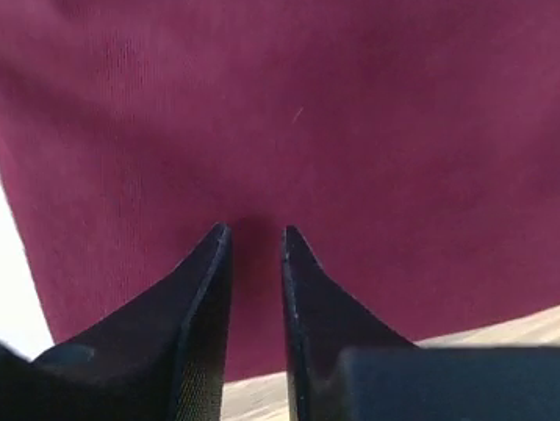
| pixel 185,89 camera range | 15.2 cm |
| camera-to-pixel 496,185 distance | 17.9 cm |
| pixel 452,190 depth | 17.8 cm |
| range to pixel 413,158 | 17.3 cm |
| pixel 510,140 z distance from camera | 17.5 cm |
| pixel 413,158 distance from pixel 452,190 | 1.6 cm |
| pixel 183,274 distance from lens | 11.1 cm |
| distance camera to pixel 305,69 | 15.8 cm |
